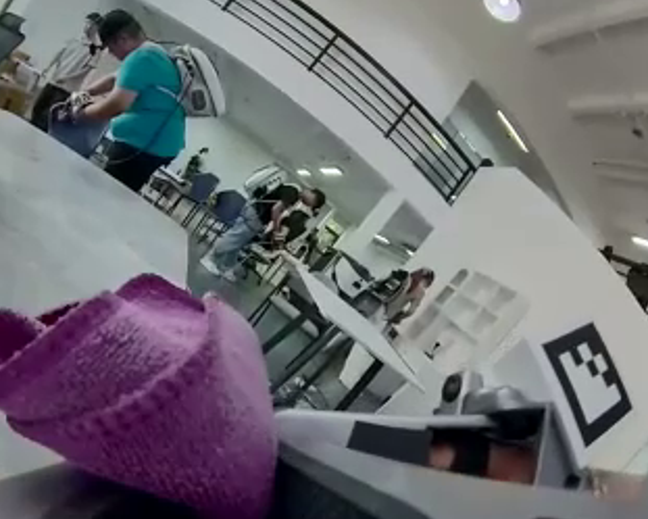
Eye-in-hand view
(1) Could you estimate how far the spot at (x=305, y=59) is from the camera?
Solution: Depth: 4.157 metres.
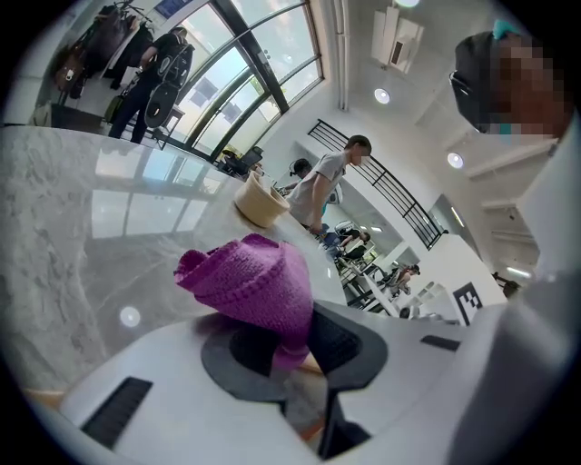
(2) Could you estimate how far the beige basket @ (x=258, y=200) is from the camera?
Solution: Depth: 0.334 metres.
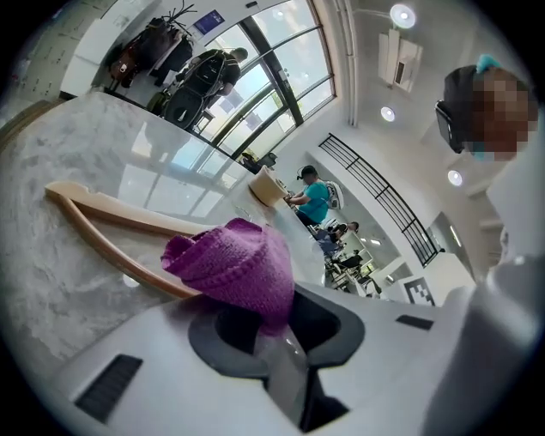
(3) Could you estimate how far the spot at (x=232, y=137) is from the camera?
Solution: Depth: 3.100 metres.
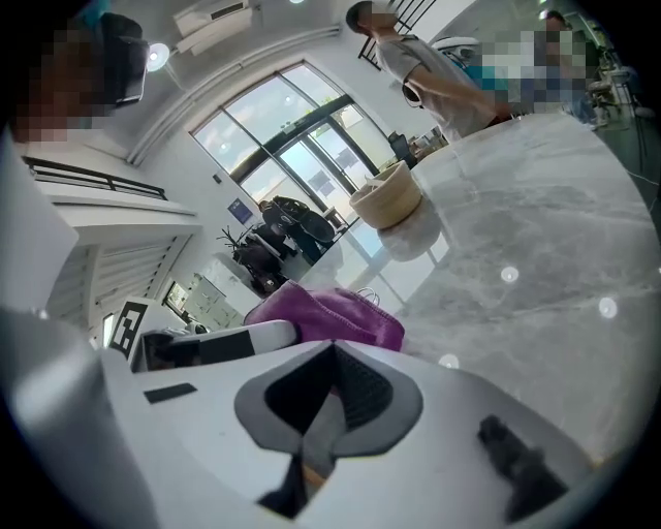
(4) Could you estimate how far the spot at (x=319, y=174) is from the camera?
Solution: Depth: 3.115 metres.
